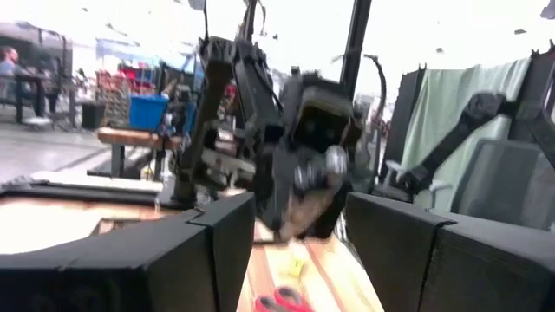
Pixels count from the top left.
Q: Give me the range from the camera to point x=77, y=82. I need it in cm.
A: 441.5 cm
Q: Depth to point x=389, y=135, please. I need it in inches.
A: 122.8 in
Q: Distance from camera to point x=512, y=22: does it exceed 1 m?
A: yes
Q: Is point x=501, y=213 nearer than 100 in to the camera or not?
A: yes
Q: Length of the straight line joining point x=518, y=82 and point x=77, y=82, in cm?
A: 550.6 cm
